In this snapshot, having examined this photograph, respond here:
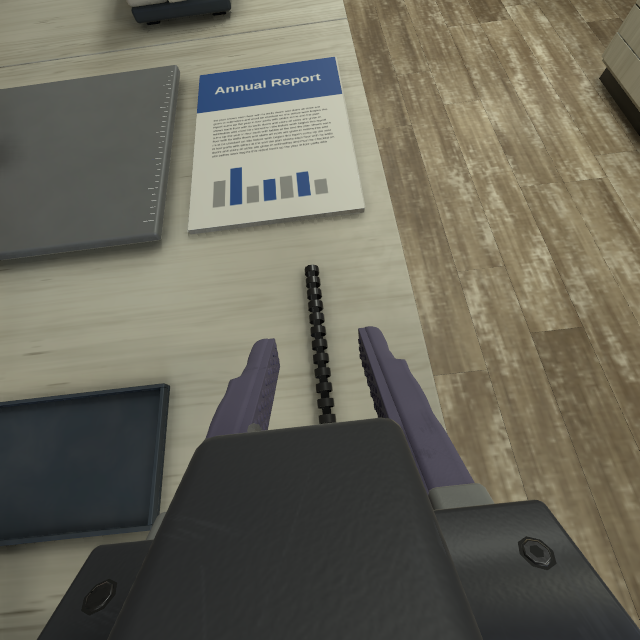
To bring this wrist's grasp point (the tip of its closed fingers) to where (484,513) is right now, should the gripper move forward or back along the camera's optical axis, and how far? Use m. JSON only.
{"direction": "back", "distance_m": 0.113}

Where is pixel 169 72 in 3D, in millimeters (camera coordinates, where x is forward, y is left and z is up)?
(484, 225, 369)

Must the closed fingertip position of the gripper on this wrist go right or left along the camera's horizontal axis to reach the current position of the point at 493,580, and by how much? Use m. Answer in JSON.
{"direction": "right", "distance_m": 0.026}

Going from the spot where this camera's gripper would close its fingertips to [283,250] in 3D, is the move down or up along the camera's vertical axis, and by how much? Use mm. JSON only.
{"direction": "up", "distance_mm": 94}

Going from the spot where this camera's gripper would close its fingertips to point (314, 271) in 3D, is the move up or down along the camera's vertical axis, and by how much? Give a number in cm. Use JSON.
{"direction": "up", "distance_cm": 6.8}

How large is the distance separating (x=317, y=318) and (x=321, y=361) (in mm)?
42

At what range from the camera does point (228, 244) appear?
38.1 centimetres

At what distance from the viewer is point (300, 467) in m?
0.04

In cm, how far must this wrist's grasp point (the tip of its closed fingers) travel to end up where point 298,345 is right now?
16.0

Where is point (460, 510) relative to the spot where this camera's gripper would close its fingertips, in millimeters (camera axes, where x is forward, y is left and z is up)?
(-112, -25, -19)

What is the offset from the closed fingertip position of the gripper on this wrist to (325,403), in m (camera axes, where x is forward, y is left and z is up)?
(0.119, -0.006, -0.060)

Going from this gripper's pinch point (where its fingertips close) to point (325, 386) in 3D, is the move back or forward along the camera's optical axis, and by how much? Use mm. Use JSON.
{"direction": "forward", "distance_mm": 124}

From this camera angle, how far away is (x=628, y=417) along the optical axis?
41.75 inches

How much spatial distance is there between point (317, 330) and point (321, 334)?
15 millimetres

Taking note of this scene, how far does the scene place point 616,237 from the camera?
4.338ft

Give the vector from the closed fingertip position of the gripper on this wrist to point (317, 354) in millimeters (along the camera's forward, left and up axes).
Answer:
(137, 1, -18)

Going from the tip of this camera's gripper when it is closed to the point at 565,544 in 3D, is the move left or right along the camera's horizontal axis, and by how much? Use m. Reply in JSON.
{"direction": "right", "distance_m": 0.038}

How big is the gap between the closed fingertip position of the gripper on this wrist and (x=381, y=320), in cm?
17.5

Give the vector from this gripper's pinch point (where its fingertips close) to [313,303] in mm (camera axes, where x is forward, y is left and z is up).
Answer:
(158, 6, 31)

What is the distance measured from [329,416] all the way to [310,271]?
0.16m
